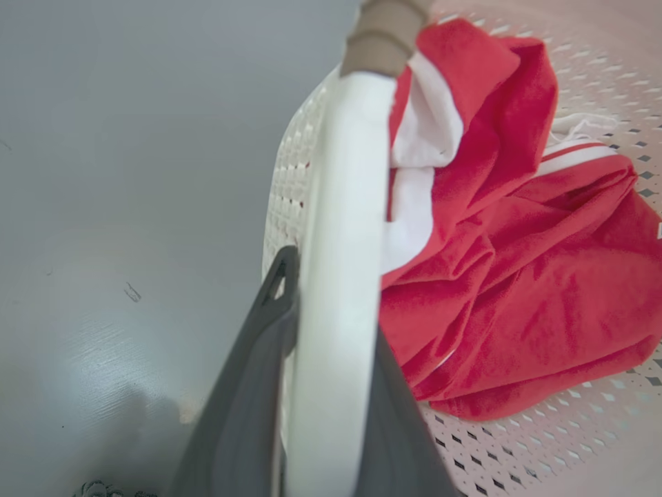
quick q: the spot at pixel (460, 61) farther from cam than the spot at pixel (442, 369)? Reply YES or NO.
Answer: NO
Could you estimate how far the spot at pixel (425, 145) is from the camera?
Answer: The depth is 11.0 cm.
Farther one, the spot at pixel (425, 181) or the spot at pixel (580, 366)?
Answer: That's the spot at pixel (580, 366).
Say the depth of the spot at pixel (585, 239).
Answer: 20.8 cm or so.
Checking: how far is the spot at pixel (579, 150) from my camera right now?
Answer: I'd estimate 19.9 cm.
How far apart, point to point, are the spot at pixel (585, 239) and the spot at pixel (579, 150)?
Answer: Roughly 5.2 cm.
